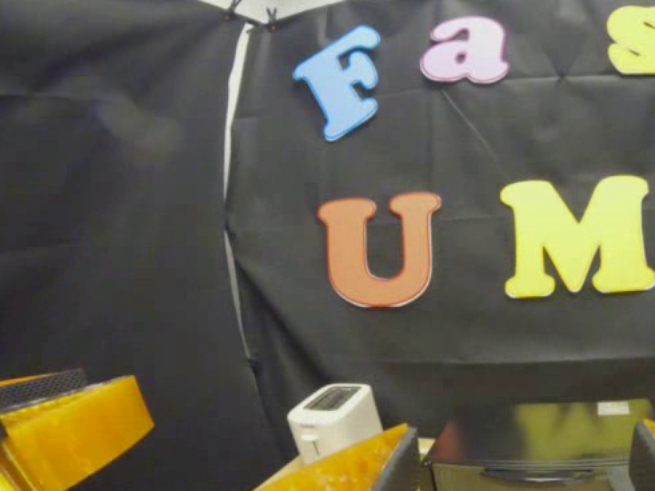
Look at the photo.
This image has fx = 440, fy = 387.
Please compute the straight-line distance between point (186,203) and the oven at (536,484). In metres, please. approx. 1.012m
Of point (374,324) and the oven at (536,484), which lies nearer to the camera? the oven at (536,484)
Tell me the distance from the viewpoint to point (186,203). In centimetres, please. approx. 107.3cm
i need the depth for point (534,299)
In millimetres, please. approx. 881mm
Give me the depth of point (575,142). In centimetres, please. approx. 86.1cm
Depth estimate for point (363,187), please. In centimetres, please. approx. 106.4cm
